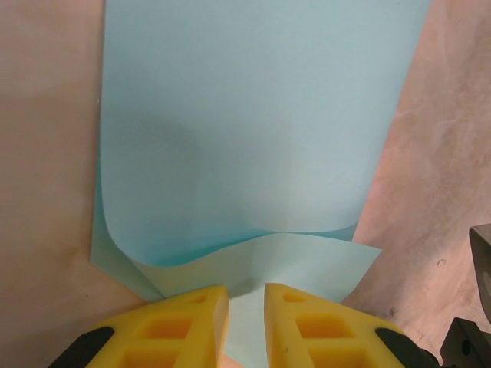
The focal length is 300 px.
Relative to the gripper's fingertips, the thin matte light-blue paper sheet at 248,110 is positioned 1 millimetre right, 55 millimetres up and 9 millimetres forward.
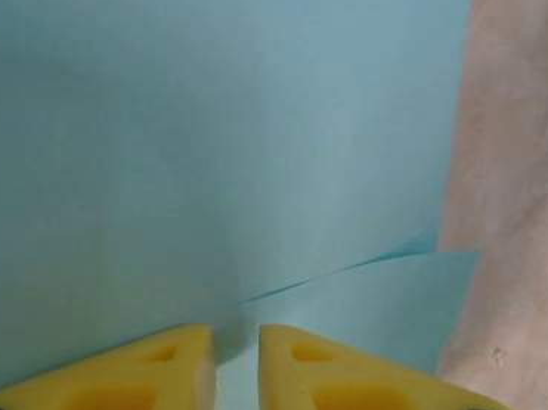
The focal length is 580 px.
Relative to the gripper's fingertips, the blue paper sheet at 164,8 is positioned 9 millimetres left, 54 millimetres up and 5 millimetres forward.
